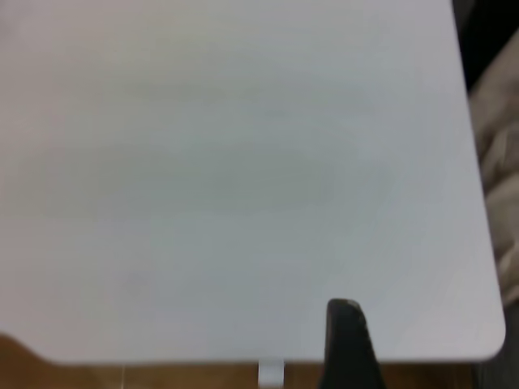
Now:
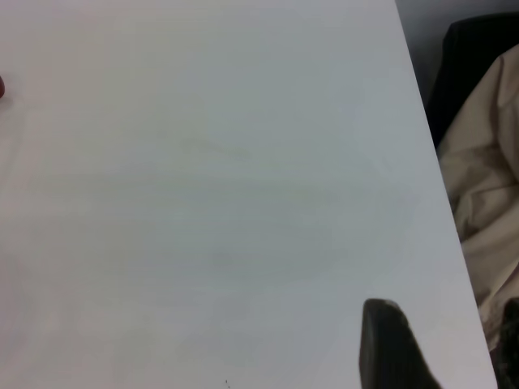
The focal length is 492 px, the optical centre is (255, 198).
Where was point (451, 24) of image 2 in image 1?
out of view
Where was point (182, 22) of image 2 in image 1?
out of view
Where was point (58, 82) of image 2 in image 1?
out of view
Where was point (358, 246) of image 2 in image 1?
[384, 193]
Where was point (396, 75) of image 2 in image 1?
out of view
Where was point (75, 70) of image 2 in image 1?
out of view
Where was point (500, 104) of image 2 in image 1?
out of view
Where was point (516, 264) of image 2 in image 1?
out of view
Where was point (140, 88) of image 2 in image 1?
out of view
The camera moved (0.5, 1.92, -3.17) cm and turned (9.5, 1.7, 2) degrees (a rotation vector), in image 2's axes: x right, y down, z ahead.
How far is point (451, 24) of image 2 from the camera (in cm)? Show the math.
In image 1: out of view, so can't triangulate
Depth by eye: about 84.7 cm
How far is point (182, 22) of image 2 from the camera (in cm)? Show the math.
In image 1: out of view, so can't triangulate
Depth by eye: about 62.2 cm
